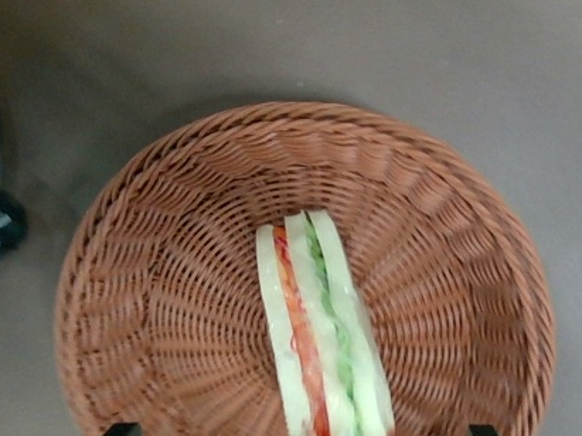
Give me the range from the camera to the point at (167, 382). Use centimetres.
Answer: 37.8 cm
am i right that the sandwich is further from camera than the point at (181, 234)
Return a boolean. Answer can't see it if you can't see it.
Answer: False
Tell me how far into the scene the point at (98, 43) sits, measured from the camera. Use centimetres.
Answer: 35.8 cm
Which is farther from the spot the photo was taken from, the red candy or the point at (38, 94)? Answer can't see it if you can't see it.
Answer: can't see it
